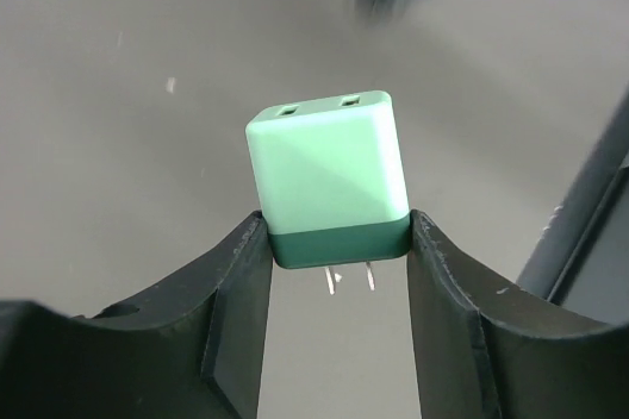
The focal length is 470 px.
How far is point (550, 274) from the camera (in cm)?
37.0
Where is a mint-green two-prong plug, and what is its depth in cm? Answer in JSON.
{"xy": [325, 157], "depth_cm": 12.6}
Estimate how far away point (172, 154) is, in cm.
33.7
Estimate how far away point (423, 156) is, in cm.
36.7
